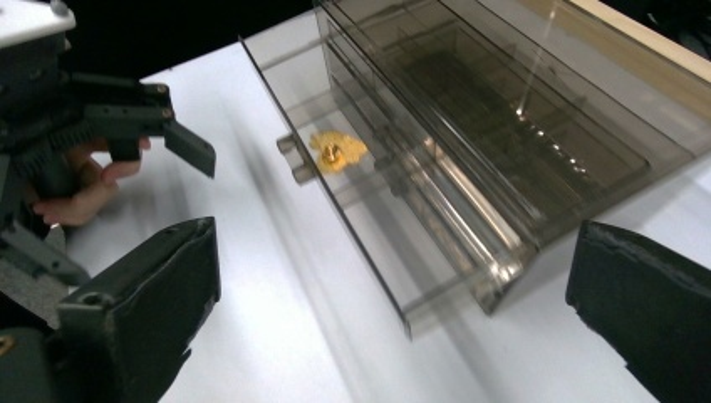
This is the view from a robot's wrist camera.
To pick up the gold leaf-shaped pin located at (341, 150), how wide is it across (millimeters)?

27mm

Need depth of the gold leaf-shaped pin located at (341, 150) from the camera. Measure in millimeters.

221mm

